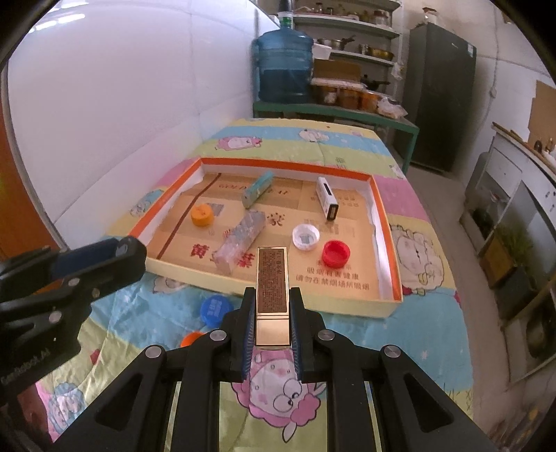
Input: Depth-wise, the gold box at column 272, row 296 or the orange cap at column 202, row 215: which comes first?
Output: The gold box.
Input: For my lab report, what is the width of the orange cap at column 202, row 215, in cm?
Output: It's about 3.2 cm across.
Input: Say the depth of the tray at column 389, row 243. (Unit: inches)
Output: Looks like 8.4 in.
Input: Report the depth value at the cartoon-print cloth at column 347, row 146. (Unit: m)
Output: Close to 0.484 m.
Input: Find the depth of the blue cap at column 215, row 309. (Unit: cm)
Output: It's 17.7 cm away.
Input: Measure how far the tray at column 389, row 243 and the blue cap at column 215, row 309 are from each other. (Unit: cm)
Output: roughly 19.0 cm
